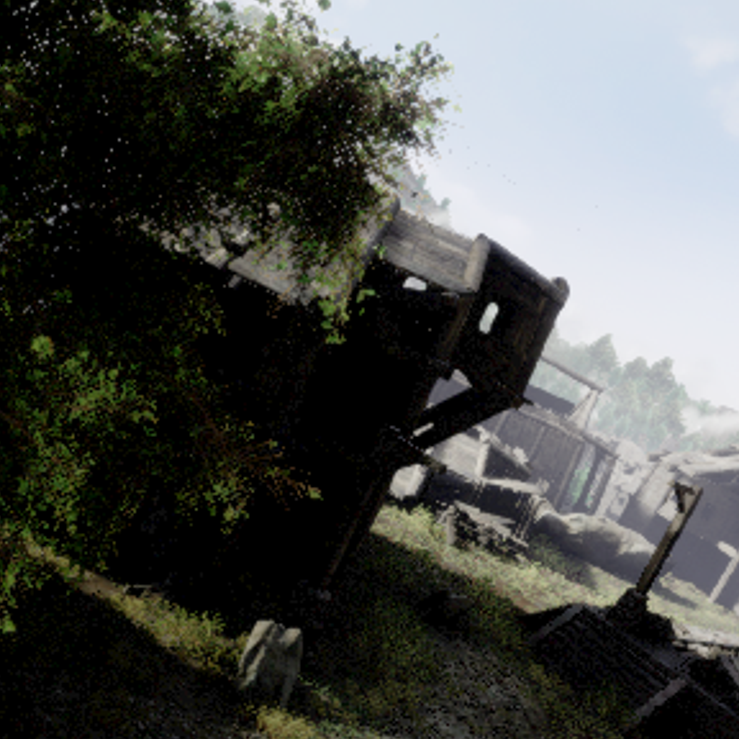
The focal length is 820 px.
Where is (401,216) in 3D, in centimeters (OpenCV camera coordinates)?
(66, -357, 2018)

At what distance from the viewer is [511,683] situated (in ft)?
68.7

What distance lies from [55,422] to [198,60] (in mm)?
3123

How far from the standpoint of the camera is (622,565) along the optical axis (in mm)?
41836

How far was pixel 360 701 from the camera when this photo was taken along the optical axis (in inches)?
616

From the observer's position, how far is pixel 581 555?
137 feet

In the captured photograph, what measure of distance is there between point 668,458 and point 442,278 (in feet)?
123

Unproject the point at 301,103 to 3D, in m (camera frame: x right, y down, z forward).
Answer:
(-0.52, -1.88, 6.04)

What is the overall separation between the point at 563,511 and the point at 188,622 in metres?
42.8

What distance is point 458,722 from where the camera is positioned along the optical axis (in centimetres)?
1729

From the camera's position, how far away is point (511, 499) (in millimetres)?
38739

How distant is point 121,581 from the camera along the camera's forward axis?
625 inches

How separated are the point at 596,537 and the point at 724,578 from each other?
946 cm

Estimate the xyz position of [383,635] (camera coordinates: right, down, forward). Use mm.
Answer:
(250, 6227, 18744)

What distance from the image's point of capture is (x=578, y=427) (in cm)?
5074

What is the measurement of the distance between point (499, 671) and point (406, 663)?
365 cm

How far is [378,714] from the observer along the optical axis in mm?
15567

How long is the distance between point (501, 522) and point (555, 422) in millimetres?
16486
